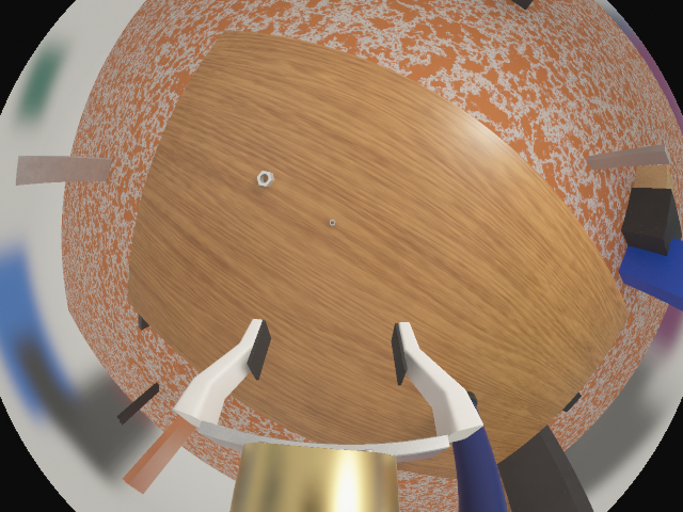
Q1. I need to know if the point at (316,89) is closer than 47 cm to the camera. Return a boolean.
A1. true

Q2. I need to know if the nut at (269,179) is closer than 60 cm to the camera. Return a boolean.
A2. true

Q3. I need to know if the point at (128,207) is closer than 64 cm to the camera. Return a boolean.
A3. false

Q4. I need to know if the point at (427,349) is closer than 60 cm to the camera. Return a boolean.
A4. true

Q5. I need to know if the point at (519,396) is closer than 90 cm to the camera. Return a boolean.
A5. true

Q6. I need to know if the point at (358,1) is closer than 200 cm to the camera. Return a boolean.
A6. true

